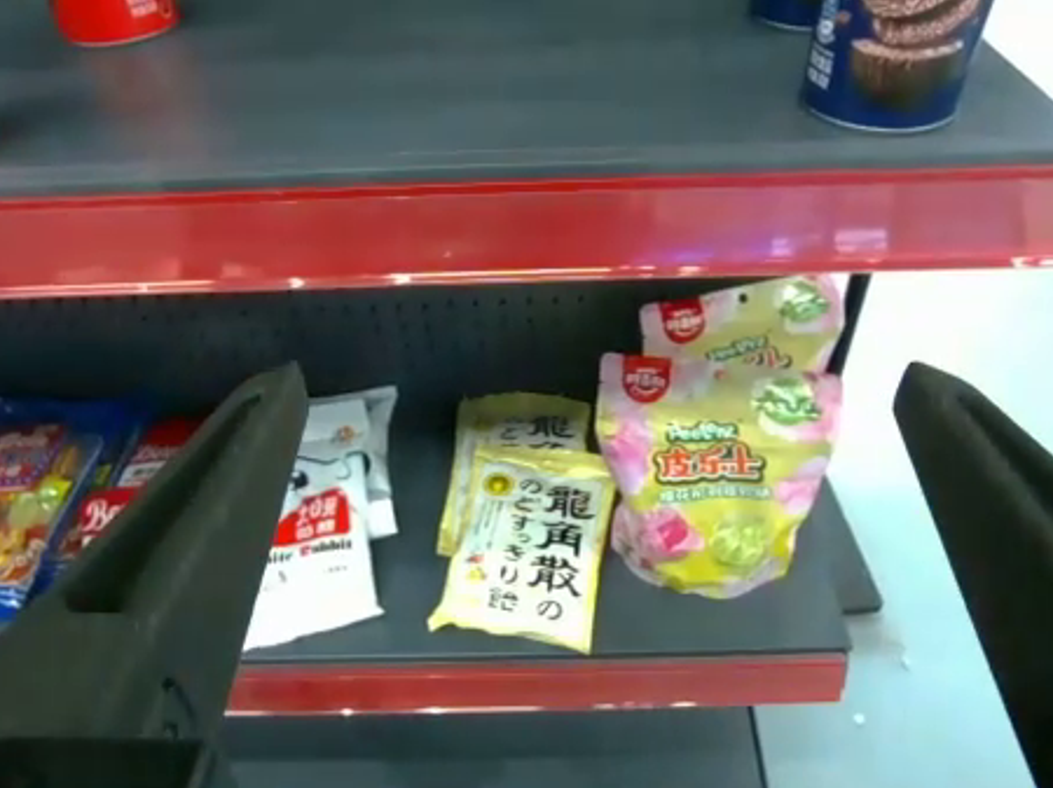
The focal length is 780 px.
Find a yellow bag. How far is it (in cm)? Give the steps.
Location: (522, 571)
Edge pixels: (463, 534), (602, 555)
Span in the image = √((602 - 463)² + (555 - 534)²) = 141 px
True span ≈ 12.1 cm
Depth = focal length × true span / span in the image = 780 × 12.1 / 141 = 66.9 cm
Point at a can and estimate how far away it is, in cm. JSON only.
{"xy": [897, 40], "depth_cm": 30.0}
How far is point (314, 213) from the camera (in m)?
0.311
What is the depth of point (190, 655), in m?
0.086
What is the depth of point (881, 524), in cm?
131.8
